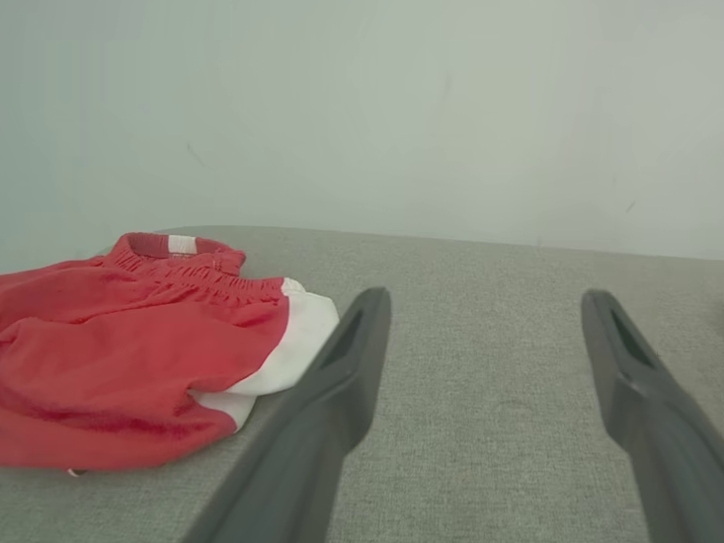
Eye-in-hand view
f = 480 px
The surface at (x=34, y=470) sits 26 centimetres from the camera.
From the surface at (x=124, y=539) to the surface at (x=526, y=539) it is 17 centimetres.
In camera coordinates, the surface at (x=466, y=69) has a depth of 57 centimetres.
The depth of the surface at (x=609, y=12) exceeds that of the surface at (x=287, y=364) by 23 centimetres.
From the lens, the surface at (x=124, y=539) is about 22 centimetres away.
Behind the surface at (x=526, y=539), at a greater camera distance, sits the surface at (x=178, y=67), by 44 centimetres.
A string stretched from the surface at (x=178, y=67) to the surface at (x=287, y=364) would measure 50 centimetres.
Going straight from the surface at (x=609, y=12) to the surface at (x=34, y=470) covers 65 centimetres.
